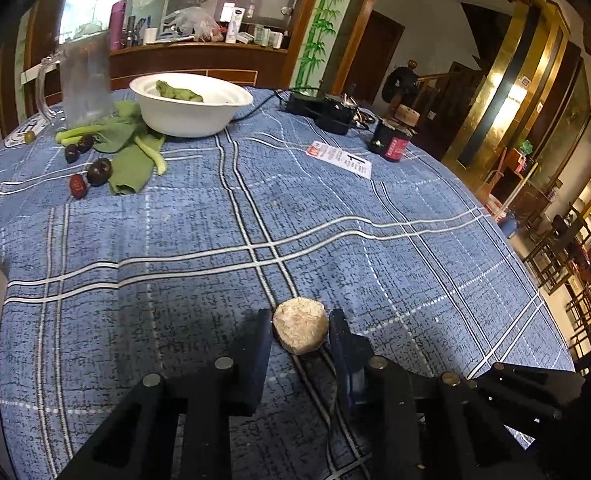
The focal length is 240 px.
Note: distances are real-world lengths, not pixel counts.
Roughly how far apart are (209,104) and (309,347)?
0.22m

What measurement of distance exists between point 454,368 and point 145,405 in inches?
7.19

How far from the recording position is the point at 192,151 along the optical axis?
226 millimetres

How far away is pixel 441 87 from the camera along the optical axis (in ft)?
7.94

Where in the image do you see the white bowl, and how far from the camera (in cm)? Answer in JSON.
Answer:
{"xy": [190, 103], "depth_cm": 18.6}

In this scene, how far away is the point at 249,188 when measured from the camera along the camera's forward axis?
0.21 meters

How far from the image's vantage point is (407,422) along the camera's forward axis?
4.7 cm

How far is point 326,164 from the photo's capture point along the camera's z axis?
27.4 cm

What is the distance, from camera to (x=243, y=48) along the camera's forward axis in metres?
0.70

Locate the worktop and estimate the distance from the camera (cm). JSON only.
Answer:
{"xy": [342, 230], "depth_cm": 19.4}

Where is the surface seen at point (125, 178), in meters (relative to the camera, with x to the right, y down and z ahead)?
(-0.151, -0.056, 0.173)

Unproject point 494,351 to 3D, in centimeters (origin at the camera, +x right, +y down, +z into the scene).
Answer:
(17.8, 9.7, 14.5)

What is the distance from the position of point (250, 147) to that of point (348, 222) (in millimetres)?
141

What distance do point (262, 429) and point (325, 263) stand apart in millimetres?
112

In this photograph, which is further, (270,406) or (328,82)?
(328,82)

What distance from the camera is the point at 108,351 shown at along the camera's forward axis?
0.09 m

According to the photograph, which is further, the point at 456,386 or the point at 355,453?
the point at 355,453

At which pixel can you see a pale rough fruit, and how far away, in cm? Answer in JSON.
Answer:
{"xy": [300, 325], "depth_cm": 12.0}

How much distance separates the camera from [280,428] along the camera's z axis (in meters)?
0.09

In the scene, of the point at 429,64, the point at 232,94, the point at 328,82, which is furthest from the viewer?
the point at 429,64

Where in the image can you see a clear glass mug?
(83, 79)
